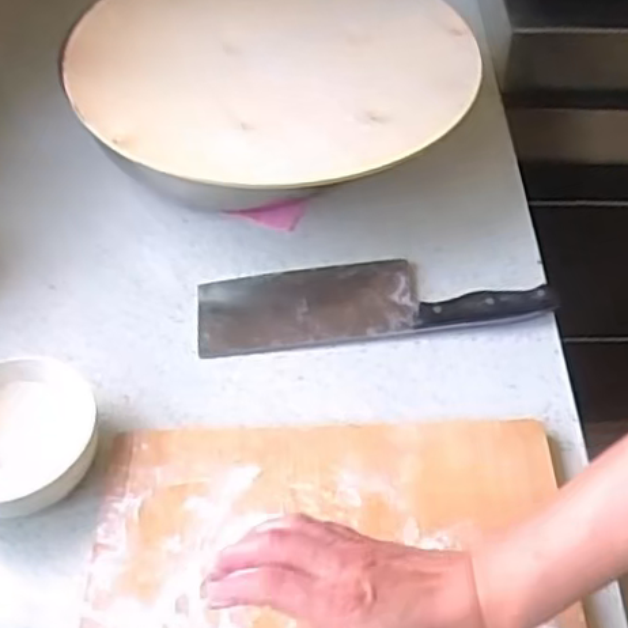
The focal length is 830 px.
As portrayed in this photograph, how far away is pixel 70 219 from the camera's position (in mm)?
781

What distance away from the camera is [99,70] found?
0.722 m

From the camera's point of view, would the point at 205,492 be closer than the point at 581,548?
No

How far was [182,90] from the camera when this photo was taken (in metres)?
0.718

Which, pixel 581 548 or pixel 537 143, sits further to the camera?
pixel 537 143

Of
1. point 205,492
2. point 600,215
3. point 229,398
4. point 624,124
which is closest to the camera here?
point 205,492

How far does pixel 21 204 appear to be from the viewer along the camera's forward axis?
2.616 feet

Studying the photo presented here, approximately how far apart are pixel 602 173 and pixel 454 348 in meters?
0.446

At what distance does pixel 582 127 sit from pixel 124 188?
1.647 ft

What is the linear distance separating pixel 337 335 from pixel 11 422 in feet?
0.810

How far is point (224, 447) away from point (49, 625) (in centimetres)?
15.2

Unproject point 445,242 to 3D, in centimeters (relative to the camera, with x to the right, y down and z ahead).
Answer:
(12.0, -6.5, 75.2)

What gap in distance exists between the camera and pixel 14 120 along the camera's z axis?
887 millimetres

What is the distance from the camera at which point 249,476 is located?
0.587m

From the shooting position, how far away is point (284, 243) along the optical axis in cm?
75.5

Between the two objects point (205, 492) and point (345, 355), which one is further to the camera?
point (345, 355)

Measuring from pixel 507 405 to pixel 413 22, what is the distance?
373mm

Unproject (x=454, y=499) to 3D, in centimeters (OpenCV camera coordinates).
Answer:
(9.7, 12.7, 57.0)

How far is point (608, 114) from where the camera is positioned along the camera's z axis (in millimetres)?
896

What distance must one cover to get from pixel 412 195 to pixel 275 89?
6.56 inches

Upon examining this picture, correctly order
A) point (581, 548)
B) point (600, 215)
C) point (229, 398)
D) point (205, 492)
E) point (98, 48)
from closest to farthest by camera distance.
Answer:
point (581, 548)
point (205, 492)
point (229, 398)
point (98, 48)
point (600, 215)

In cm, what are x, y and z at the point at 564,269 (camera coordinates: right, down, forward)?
(34.7, -6.1, 112.4)

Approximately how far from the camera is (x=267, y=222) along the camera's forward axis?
0.773 metres
